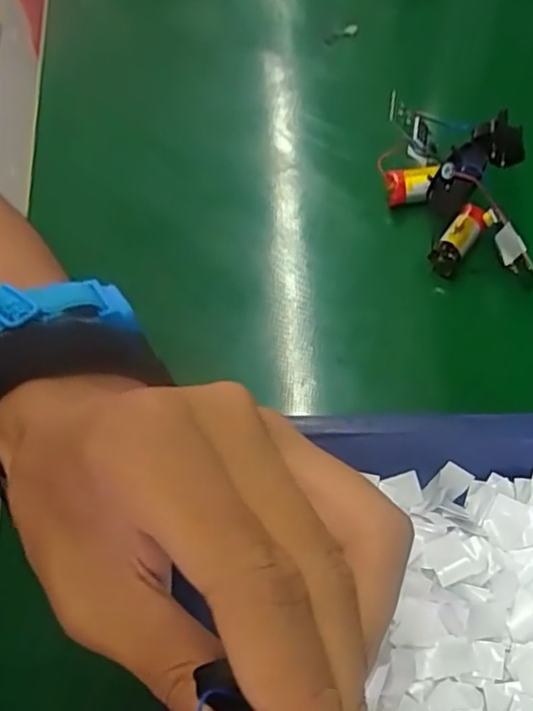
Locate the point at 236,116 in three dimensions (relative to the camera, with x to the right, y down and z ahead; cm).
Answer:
(-1.0, -11.7, 40.5)

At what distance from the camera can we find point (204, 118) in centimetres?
41.8

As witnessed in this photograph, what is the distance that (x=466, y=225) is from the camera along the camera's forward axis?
0.34 m

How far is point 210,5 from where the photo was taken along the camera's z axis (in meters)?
0.46

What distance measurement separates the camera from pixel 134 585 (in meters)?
0.15

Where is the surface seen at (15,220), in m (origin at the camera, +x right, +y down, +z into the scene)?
(-0.106, -0.048, 0.330)

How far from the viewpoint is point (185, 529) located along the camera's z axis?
11.7 centimetres

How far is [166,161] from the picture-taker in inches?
16.09

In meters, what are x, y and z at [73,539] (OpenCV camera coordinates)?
(-0.046, 0.047, 0.153)

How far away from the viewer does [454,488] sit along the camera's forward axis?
25.7 cm

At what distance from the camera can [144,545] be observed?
0.497 ft

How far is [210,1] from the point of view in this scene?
46.5 centimetres
